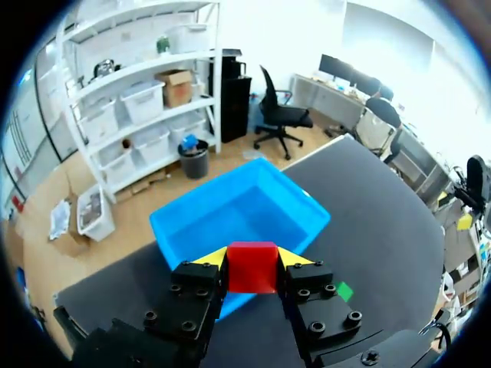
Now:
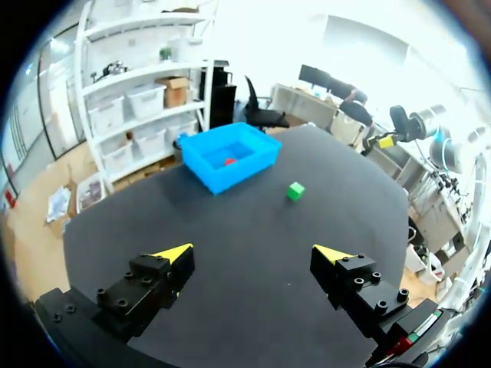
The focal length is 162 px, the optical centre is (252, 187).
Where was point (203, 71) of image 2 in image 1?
[211, 62]
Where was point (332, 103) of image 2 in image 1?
[358, 99]
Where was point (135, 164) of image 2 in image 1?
[137, 172]
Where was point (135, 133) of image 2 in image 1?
[134, 138]
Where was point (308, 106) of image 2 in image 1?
[330, 100]
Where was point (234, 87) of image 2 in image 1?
[249, 79]
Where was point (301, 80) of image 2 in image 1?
[322, 71]
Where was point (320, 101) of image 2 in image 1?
[344, 96]
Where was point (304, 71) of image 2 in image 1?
[324, 62]
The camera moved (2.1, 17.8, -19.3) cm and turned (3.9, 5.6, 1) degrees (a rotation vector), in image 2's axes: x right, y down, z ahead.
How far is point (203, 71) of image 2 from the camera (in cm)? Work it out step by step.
Match in image 1: (211, 62)
Lens distortion: too large to triangulate
Depth ≈ 138.0 cm
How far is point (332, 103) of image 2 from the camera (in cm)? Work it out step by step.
Match in image 1: (358, 99)
Lens distortion: too large to triangulate
Depth ≈ 200.7 cm
